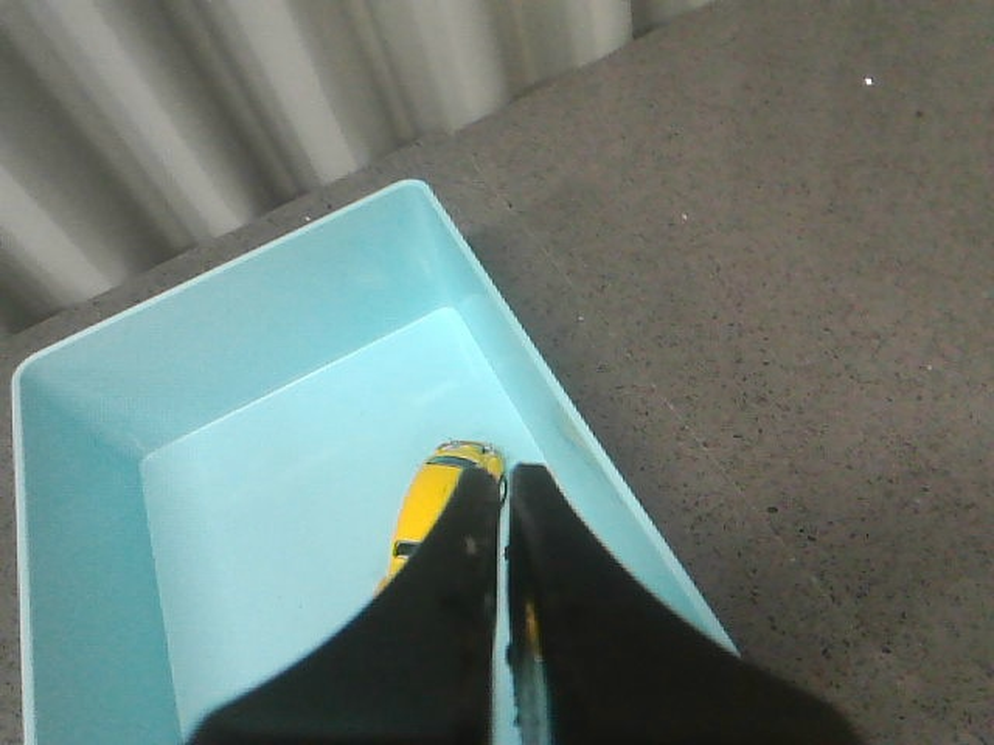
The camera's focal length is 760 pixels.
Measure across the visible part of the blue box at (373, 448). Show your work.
Actual span: about 24.3 cm
Edge pixels: (17, 510), (577, 413)
Span in the image = sqrt((577 - 17)^2 + (510 - 413)^2) = 568 px
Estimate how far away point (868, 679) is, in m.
0.329
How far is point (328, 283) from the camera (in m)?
0.439
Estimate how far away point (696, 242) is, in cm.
50.3
